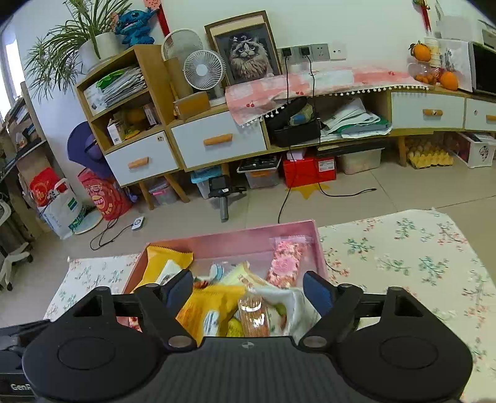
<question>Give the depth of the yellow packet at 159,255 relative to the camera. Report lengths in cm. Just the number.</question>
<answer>30.6</answer>
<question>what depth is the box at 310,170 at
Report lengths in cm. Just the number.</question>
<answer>95.4</answer>
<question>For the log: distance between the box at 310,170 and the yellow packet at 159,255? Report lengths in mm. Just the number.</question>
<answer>802</answer>
